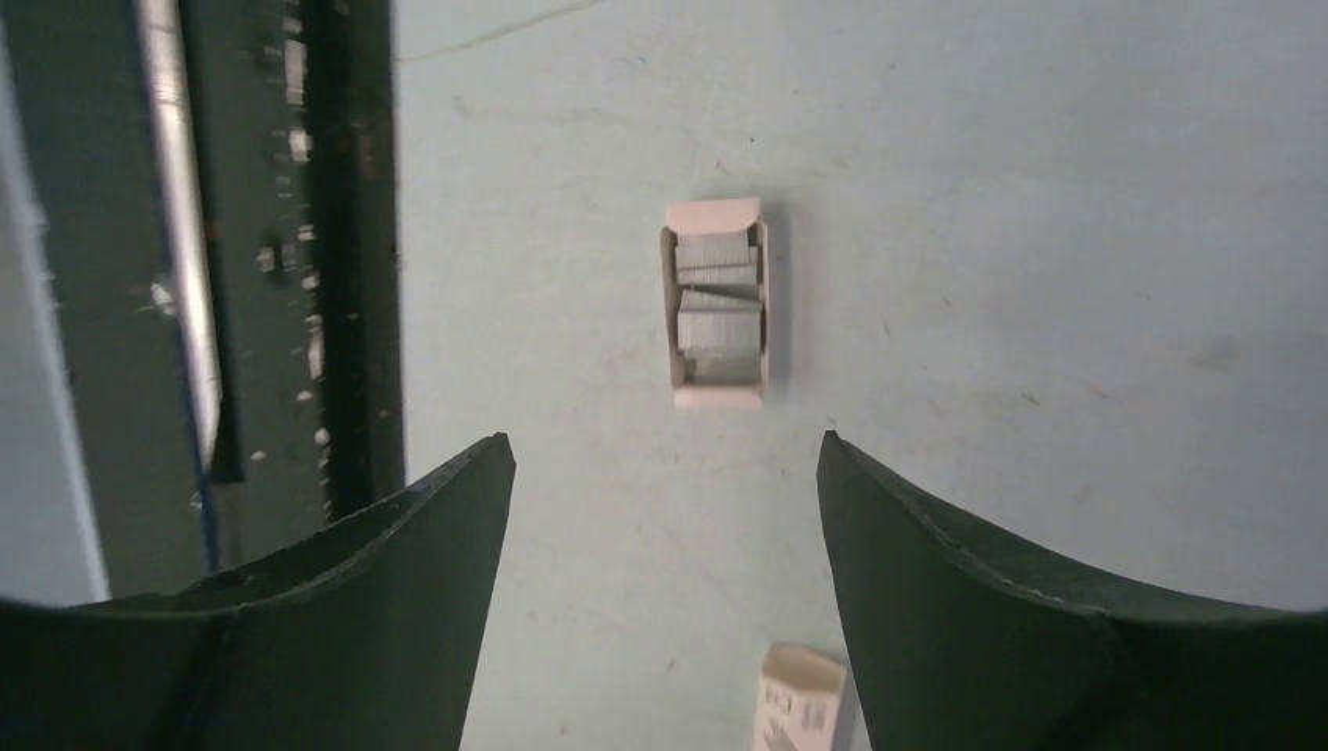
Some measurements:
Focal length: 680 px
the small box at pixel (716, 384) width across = 3 cm.
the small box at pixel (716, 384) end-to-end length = 7 cm.
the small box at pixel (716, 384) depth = 23 cm.
